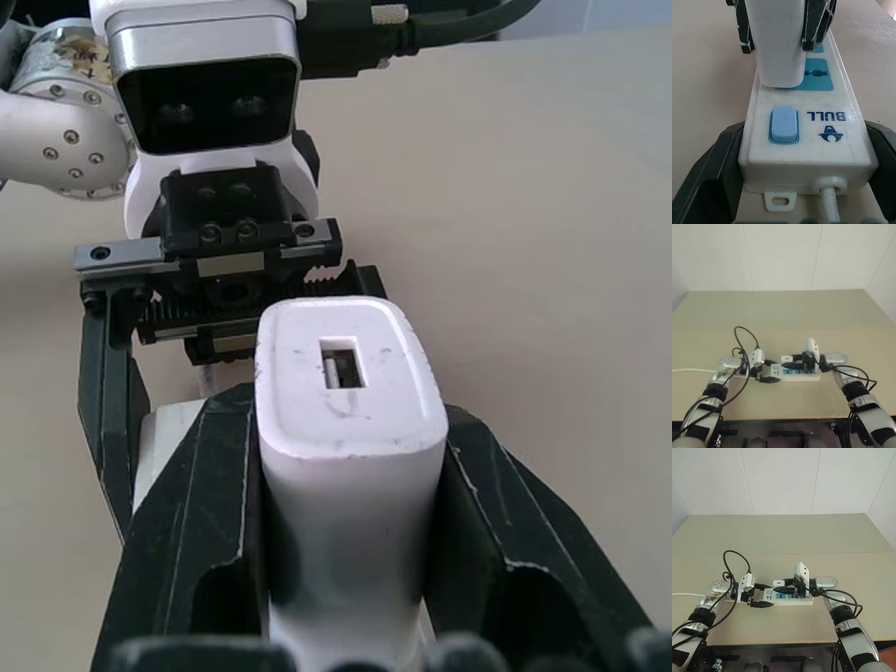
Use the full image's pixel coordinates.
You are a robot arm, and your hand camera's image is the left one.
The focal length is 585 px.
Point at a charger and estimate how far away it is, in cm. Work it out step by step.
Pixel: (343, 428)
Endpoints: (269, 492), (435, 492)
Apparent size = 435 - 269 = 166 px
Physical size ≈ 2.0 cm
Distance = focal length * physical size / apparent size = 585 * 2.0 / 166 = 7.0 cm
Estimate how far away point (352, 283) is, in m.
0.174
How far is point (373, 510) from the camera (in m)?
0.068
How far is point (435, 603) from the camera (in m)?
0.075
